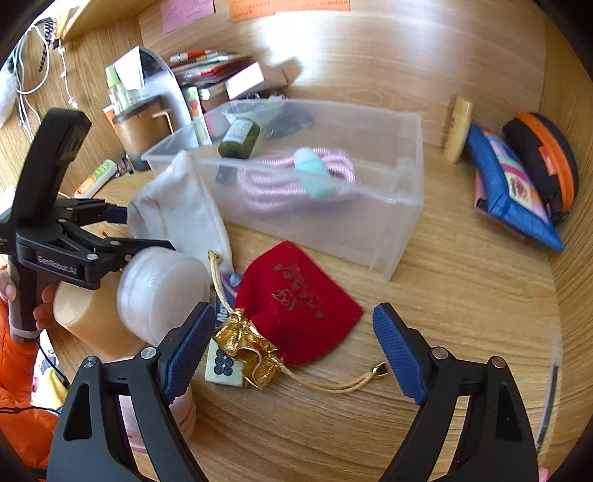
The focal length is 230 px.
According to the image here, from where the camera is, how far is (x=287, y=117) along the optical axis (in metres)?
0.259

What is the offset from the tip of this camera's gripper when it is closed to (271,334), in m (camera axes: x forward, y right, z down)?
(-0.013, -0.012, 0.011)

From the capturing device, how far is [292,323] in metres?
0.125

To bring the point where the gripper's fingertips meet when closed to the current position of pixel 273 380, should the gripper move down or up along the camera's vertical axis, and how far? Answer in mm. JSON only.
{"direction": "down", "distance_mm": 47}

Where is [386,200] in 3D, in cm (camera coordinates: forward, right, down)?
(11.2, 4.9, -2.4)

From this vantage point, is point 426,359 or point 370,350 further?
point 370,350

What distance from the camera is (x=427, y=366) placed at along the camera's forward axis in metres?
0.061

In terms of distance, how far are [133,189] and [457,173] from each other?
48.4 centimetres

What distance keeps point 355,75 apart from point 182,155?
0.290 meters

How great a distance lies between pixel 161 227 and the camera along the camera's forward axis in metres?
0.163

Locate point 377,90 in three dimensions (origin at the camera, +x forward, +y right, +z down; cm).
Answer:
(27.6, 13.1, -24.0)

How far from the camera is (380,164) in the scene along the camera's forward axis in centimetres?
25.4

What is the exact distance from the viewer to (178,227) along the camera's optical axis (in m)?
0.168

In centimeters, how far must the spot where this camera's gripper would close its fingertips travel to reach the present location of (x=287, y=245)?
5.2

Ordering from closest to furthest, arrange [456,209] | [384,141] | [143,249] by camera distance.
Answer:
[143,249] < [456,209] < [384,141]

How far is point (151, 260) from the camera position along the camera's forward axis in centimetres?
11.5

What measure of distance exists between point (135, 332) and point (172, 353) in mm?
69

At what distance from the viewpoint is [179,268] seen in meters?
0.120

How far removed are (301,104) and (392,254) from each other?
8.16 inches

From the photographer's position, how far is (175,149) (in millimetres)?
226

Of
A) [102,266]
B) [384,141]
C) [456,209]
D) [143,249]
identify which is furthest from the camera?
[384,141]

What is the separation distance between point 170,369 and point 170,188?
0.461 ft

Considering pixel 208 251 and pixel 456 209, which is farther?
pixel 456 209

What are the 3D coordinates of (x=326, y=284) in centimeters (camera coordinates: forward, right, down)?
(15.0, 2.2, 2.5)

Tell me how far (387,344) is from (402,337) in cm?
1.4

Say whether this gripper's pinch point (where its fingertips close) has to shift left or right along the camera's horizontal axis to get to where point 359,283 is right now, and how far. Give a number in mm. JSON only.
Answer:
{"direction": "right", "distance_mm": 49}

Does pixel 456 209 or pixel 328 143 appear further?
pixel 328 143
